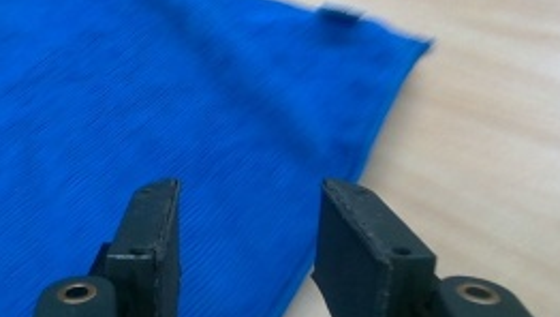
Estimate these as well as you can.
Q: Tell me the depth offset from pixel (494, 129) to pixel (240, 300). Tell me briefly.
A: My estimate is -6.7 cm.
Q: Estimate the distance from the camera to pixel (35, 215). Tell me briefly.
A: I'd say 16.2 cm.
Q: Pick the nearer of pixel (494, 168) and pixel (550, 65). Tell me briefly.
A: Pixel (494, 168) is nearer.
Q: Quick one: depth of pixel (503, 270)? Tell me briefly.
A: Around 17.5 cm.
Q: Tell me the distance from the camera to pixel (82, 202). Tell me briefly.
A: Maybe 16.8 cm.
